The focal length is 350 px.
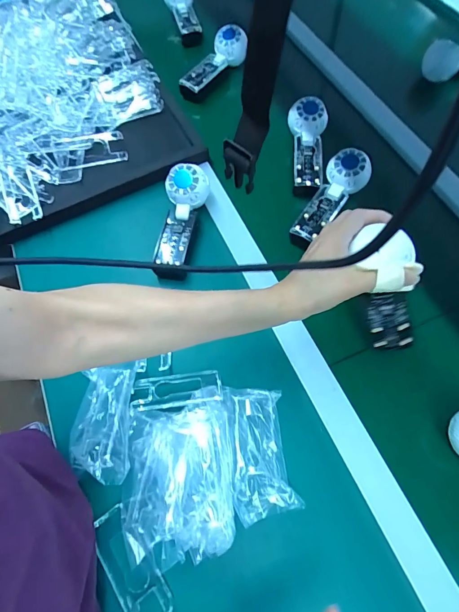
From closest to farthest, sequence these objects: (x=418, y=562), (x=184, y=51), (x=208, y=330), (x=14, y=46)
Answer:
(x=208, y=330) → (x=418, y=562) → (x=14, y=46) → (x=184, y=51)

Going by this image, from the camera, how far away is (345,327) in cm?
43.6

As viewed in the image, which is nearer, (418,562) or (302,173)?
(418,562)

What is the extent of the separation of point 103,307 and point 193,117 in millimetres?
570

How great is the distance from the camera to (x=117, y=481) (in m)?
0.356

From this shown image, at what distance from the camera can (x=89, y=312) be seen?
277mm

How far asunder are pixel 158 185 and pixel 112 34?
373 millimetres

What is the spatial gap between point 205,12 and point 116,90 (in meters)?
0.256

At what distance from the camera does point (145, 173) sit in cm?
55.3

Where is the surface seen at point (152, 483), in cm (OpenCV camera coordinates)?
(-8.4, 19.5, 38.3)

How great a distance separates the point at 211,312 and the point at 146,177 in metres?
0.352

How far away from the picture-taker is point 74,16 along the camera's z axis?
77.2 cm

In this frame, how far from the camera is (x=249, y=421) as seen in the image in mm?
410

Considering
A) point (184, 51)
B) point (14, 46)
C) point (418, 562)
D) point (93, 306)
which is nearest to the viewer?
point (93, 306)

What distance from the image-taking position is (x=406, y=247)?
30.4 centimetres

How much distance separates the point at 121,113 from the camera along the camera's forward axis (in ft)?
1.999

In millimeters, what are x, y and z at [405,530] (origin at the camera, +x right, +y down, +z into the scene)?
(190, 243, 376)

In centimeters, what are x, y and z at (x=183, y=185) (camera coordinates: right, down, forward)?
(-6.6, -17.4, 50.2)

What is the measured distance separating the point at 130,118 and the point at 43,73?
17.1 centimetres

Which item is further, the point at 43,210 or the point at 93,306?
the point at 43,210

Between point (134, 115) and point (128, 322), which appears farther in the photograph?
point (134, 115)

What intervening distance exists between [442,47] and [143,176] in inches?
23.05

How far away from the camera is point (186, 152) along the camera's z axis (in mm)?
568
